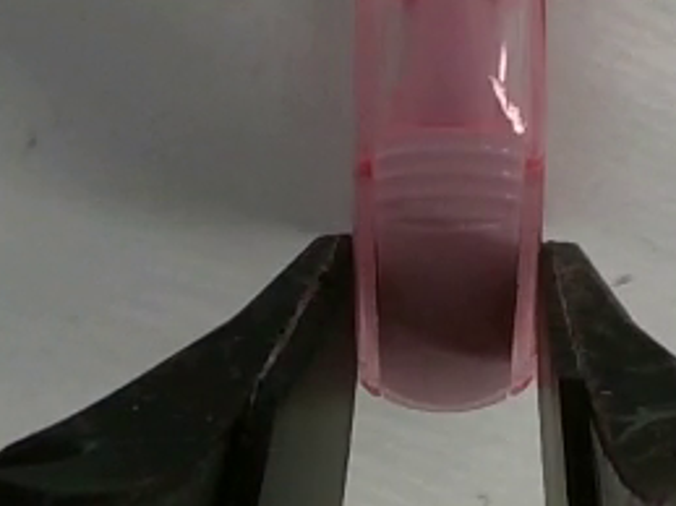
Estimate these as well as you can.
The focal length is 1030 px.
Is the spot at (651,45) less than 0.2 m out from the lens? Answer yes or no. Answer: Yes.
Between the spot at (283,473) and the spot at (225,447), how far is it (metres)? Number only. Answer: 0.018
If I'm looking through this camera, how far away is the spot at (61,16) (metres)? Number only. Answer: 0.145
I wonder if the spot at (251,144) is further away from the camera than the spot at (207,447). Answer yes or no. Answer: Yes.
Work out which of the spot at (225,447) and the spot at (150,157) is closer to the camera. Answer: spot at (225,447)
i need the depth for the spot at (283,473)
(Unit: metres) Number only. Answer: 0.096
